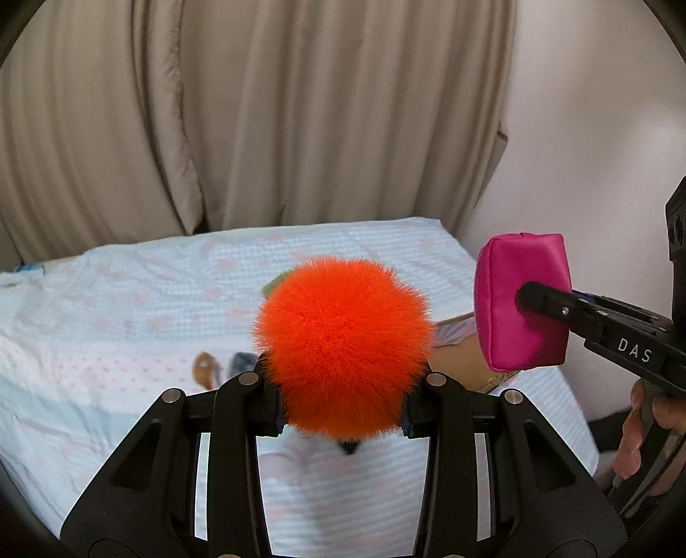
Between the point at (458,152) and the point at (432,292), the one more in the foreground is the point at (432,292).
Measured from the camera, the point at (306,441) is 0.386 m away.
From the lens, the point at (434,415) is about 0.067 m away.
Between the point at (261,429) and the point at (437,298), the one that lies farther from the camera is the point at (437,298).
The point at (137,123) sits 0.458 m from the camera.
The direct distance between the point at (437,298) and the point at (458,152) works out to 0.567 m.
